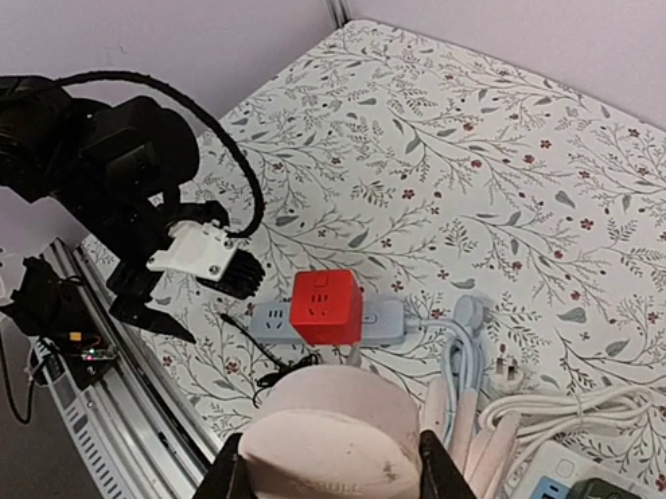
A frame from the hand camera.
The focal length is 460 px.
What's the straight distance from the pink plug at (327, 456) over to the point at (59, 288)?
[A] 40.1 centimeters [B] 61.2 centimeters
[B]

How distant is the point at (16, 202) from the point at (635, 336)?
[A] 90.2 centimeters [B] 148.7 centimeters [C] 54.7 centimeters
[A]

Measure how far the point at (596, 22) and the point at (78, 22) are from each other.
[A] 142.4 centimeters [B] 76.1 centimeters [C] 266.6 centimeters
[B]

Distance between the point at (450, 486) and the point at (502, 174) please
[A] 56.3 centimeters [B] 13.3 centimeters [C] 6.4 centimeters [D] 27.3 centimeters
[A]

